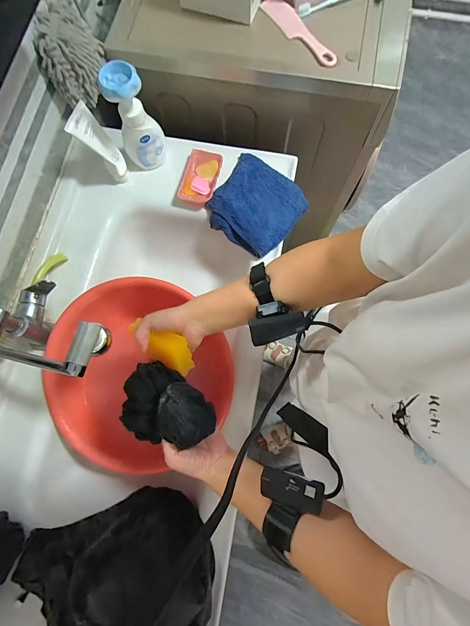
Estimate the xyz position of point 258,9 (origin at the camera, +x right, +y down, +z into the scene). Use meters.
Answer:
(0.047, -0.613, 0.621)

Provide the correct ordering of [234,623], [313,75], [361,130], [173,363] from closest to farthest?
[173,363] < [313,75] < [361,130] < [234,623]

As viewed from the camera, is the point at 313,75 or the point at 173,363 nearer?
the point at 173,363

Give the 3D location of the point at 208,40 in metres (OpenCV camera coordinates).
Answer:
(-0.052, -0.536, 0.604)

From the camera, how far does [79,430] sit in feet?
1.847

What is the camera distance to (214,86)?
645 millimetres

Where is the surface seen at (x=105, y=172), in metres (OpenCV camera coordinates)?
(-0.295, -0.321, 0.692)

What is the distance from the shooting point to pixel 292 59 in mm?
597

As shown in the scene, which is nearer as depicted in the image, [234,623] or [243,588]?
[234,623]

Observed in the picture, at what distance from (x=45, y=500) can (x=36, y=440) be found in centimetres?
12.2

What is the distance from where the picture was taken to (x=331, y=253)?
354 millimetres

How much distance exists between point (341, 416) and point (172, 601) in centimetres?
37.7

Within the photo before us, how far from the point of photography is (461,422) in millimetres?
196

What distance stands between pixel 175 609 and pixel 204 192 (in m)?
0.744

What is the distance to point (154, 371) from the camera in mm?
433

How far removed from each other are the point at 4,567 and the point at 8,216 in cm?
59.6

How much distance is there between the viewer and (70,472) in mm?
605

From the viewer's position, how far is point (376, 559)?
11.11 inches

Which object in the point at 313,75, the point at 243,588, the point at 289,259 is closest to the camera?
the point at 289,259

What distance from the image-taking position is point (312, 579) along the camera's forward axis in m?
0.299

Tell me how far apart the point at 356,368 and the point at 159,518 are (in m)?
0.452

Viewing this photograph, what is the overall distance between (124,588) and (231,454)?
0.294 metres
